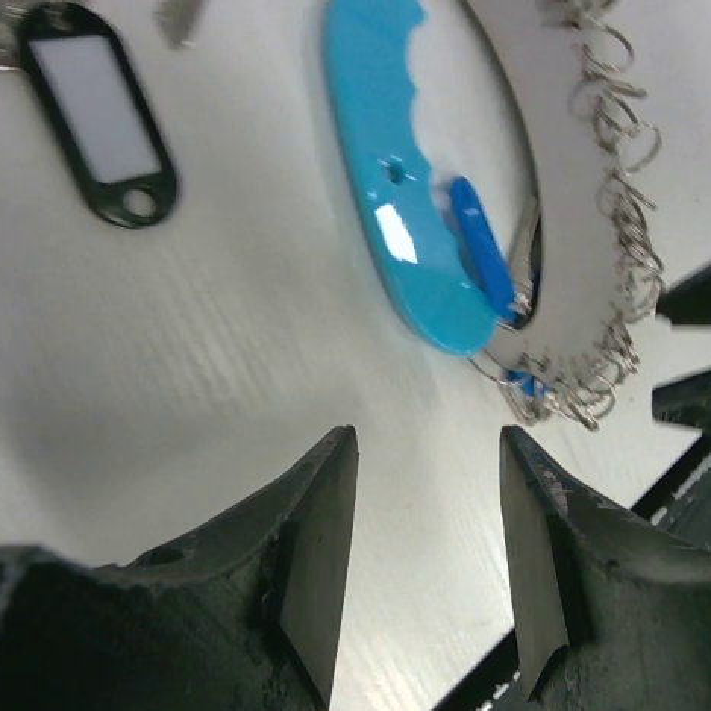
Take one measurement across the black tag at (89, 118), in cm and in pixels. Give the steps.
Real size ≈ 2.1 cm
Edges: (56, 134), (141, 94)
Apparent size = √((141 - 56)² + (134 - 94)²) = 94 px
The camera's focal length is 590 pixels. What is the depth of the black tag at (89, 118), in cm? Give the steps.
Distance = focal length × real size / apparent size = 590 × 2.1 / 94 = 13.2 cm
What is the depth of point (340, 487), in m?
0.12
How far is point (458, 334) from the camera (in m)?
0.18
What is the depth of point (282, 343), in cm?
16.0
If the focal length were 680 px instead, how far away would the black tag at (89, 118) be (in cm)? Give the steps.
Distance = focal length × real size / apparent size = 680 × 2.1 / 94 = 15.2 cm
